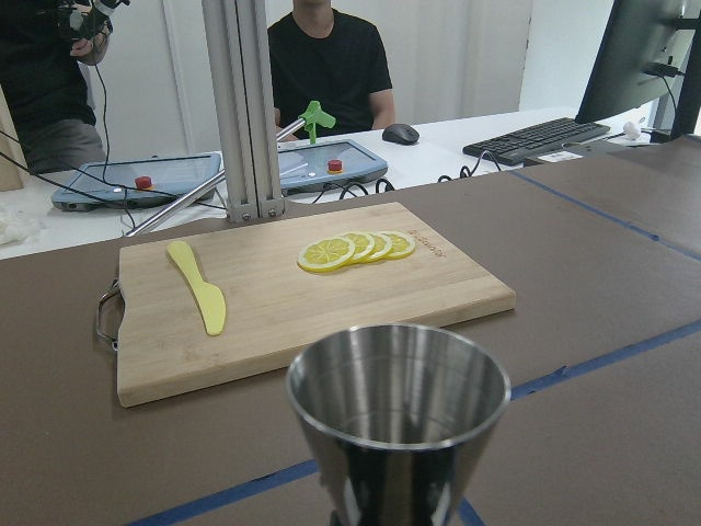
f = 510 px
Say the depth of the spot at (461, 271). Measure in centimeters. about 48.4 centimeters
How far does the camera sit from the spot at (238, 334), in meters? about 0.402 meters
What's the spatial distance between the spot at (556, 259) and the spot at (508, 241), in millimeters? about 59 millimeters
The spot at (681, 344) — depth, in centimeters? about 41.0 centimeters
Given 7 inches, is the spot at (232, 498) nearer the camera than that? nope
